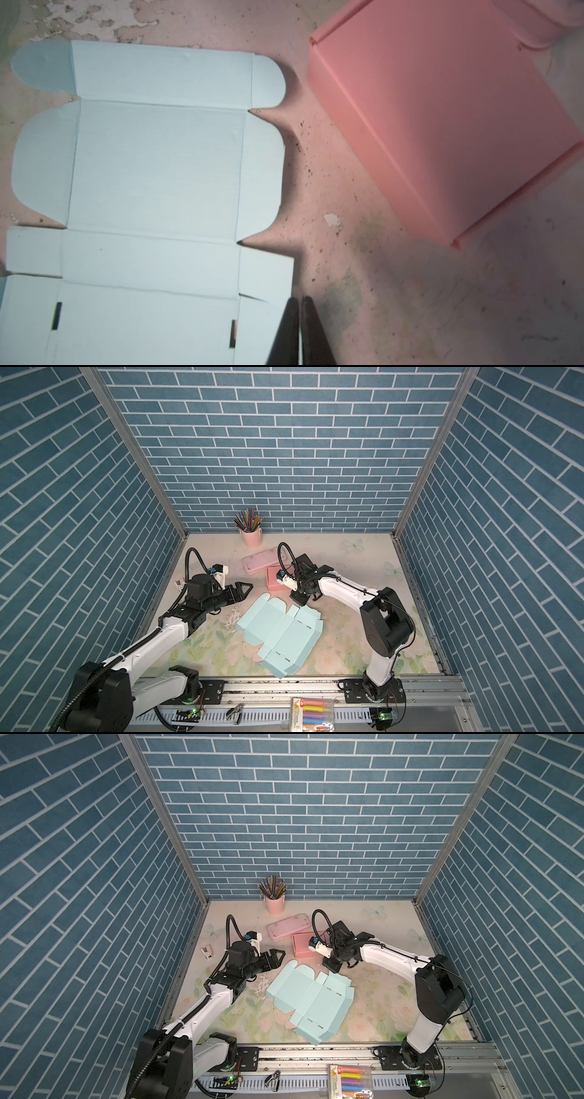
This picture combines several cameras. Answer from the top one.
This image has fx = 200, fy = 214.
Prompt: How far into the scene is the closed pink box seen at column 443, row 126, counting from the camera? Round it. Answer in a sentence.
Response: In this image, the depth of the closed pink box seen at column 443, row 126 is roughly 5 inches.

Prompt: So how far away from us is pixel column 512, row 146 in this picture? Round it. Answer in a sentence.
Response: Looking through the camera, pixel column 512, row 146 is about 5 inches away.

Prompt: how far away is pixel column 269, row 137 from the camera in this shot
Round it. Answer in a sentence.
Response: Relative to the camera, pixel column 269, row 137 sits at a depth of 7 inches.

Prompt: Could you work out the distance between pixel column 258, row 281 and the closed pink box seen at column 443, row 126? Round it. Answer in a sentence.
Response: From pixel column 258, row 281 to the closed pink box seen at column 443, row 126 it is 6 inches.

